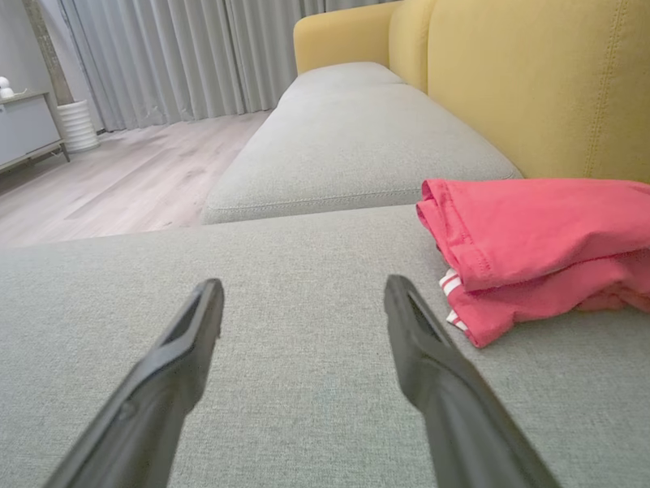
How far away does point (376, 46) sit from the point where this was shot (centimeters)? About 265.1cm.
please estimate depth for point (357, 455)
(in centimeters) Maybe 19.9cm.
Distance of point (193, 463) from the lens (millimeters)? Somewhere near 201mm.
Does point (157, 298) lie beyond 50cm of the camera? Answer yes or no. No
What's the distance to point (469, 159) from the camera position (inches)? Roughly 26.7in from the viewpoint.
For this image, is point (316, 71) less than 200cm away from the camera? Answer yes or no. No
